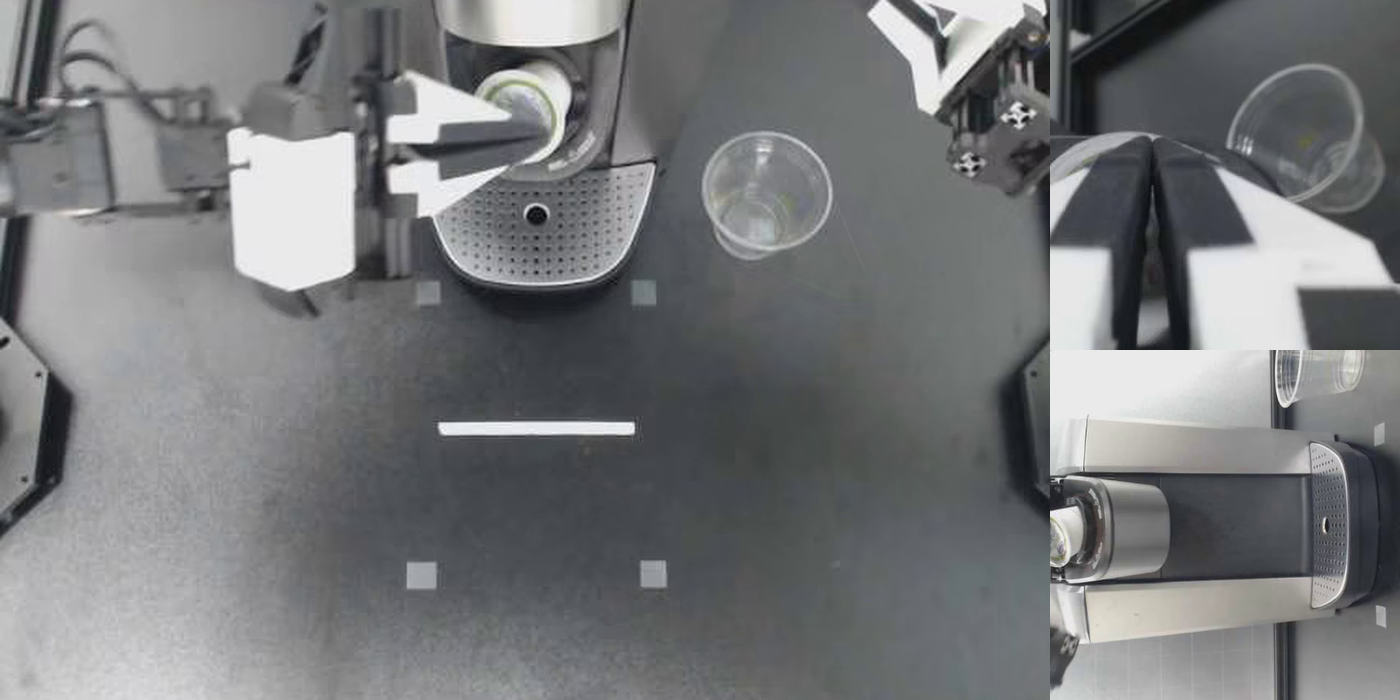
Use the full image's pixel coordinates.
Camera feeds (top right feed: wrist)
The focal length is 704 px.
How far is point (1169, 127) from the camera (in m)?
0.586
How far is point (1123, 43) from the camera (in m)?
0.666
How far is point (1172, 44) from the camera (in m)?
0.625
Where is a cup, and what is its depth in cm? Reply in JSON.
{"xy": [1310, 134], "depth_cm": 46.8}
